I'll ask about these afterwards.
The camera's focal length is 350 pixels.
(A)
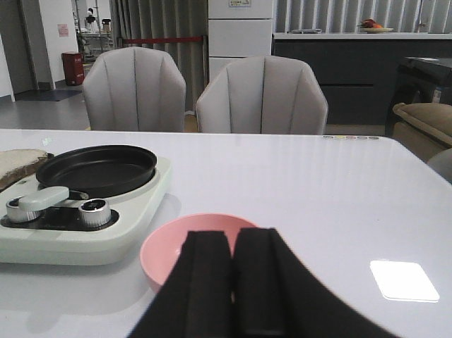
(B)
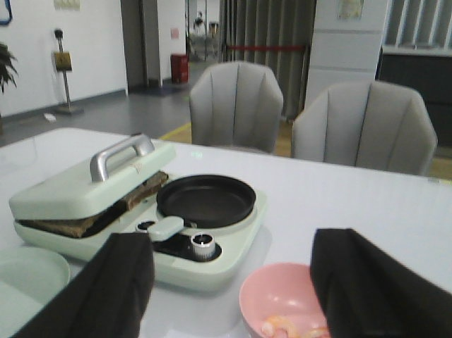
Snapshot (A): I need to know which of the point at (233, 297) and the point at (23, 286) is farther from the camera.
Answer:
point at (23, 286)
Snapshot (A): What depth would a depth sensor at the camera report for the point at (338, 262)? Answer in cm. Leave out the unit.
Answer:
42.1
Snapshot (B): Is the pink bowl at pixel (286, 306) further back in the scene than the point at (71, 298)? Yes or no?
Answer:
Yes.
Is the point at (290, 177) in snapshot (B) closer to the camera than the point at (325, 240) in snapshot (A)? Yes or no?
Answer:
No.
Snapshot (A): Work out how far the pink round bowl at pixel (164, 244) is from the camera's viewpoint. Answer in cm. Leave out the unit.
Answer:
37.5
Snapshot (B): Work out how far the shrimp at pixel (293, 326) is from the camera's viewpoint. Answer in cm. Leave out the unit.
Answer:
40.9
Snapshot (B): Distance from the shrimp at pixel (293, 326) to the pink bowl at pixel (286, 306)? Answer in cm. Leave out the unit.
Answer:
2.6
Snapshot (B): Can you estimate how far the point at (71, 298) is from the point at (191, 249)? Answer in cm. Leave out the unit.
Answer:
38.9
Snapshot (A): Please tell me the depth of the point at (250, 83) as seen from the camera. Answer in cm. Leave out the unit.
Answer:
135.4
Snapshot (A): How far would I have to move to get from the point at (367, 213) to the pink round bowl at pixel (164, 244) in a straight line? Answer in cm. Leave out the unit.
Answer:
32.2
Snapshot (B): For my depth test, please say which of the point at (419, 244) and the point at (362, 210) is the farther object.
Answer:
point at (362, 210)
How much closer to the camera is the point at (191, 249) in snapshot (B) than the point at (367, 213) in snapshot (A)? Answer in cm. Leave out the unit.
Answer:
7.5
